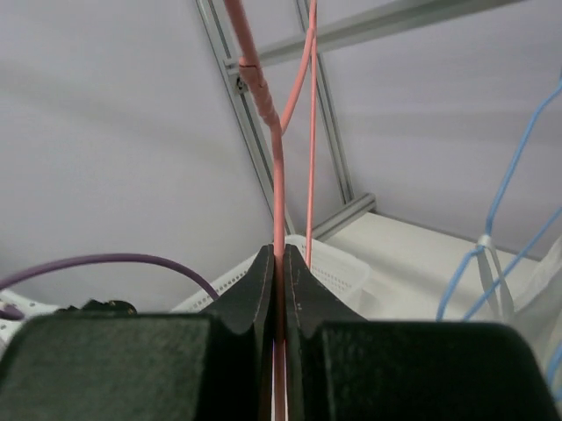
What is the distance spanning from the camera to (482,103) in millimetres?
633

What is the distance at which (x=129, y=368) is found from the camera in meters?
0.031

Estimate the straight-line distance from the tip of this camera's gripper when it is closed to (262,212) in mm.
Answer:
746

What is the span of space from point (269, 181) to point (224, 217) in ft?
0.473

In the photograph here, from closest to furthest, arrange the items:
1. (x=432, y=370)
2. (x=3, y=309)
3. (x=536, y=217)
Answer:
(x=432, y=370) < (x=3, y=309) < (x=536, y=217)

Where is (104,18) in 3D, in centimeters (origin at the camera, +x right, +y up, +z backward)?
(-31.7, 35.0, -60.4)

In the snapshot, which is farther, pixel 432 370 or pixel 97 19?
pixel 97 19

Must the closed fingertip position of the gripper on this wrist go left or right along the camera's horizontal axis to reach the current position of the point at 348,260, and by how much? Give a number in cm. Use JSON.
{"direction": "right", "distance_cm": 12.8}

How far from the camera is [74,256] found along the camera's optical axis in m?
0.683

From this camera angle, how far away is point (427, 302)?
2.124 ft

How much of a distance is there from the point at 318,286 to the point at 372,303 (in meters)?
0.630

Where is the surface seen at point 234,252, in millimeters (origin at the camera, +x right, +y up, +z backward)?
(-121, -95, -879)

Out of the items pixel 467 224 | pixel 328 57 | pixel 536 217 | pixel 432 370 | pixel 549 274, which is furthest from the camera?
pixel 328 57

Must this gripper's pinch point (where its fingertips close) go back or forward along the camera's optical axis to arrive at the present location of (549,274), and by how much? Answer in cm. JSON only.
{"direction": "forward", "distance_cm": 17.4}

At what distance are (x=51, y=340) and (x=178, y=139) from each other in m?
0.748

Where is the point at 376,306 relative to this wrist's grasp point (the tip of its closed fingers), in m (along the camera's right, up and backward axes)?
(0.187, -0.163, -0.524)

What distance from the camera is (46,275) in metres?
0.667

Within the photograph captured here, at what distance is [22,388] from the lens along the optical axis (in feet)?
0.099

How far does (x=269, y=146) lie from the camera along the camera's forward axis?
0.828 m

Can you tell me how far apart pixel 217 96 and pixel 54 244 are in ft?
1.463

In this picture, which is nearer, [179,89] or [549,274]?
[549,274]

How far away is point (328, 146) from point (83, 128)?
62.7 cm

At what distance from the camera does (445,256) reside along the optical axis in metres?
0.744

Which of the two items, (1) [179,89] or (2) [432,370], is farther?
(1) [179,89]

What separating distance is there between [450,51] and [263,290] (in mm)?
704

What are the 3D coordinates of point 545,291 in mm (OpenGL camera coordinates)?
(248, -72, -318)

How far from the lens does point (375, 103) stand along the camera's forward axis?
833mm
